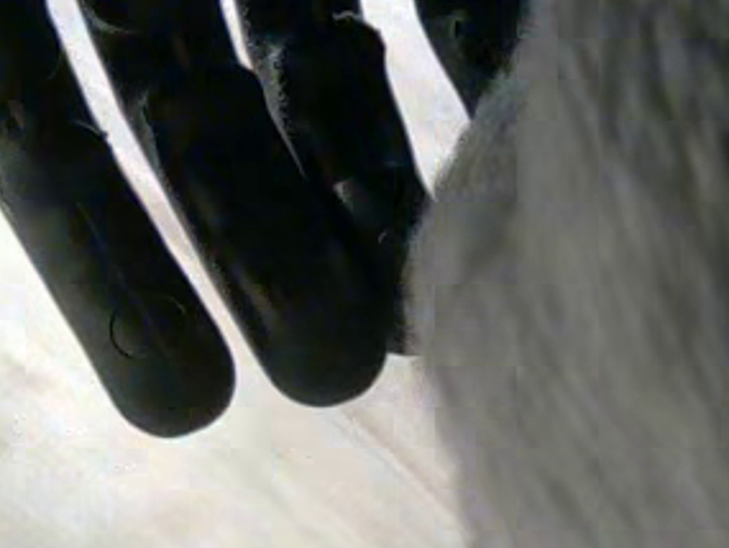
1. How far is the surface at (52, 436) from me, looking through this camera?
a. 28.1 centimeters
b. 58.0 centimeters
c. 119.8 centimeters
b
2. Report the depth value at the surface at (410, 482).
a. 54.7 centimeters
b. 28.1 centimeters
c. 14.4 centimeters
a
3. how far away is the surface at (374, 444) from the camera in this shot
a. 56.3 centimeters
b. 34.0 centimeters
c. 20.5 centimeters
a
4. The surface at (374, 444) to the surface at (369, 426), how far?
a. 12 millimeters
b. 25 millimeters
a
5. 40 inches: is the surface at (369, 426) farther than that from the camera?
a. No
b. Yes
a
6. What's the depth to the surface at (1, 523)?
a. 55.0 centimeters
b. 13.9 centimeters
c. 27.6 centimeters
a
